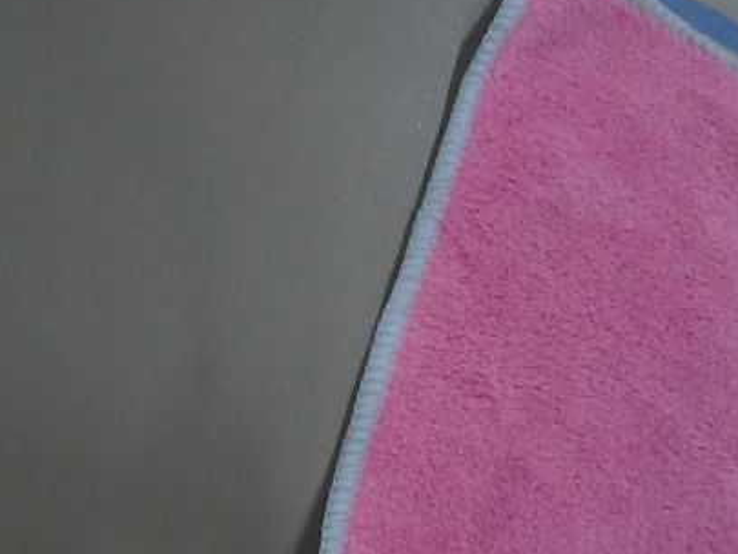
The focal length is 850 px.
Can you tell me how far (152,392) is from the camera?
0.19 metres

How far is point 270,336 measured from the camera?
0.650 feet

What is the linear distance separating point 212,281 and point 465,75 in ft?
0.30

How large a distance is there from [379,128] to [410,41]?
27 mm

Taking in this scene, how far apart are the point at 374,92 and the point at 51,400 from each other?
0.362 ft

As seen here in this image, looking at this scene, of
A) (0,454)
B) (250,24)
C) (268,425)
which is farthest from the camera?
(250,24)

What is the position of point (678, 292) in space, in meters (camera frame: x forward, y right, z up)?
(0.237, 0.086, -0.004)

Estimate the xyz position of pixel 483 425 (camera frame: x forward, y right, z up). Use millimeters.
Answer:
(208, 28, -37)

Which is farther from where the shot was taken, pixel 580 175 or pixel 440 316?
pixel 580 175

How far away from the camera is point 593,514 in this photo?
0.21 meters

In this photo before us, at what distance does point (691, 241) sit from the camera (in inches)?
9.57

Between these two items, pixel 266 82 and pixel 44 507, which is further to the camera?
pixel 266 82

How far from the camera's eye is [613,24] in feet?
0.83

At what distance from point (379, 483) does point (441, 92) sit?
0.344 ft

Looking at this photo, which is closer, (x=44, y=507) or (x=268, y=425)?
(x=44, y=507)

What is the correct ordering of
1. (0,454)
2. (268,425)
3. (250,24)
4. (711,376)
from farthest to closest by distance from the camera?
(711,376), (250,24), (268,425), (0,454)

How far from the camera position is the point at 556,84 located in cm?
24.1

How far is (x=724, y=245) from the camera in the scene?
0.25 metres

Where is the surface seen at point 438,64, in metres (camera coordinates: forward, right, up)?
(0.231, 0.019, 0.057)

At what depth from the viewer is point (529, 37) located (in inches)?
9.48

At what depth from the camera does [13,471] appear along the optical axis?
17.3cm

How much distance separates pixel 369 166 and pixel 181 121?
0.05 m
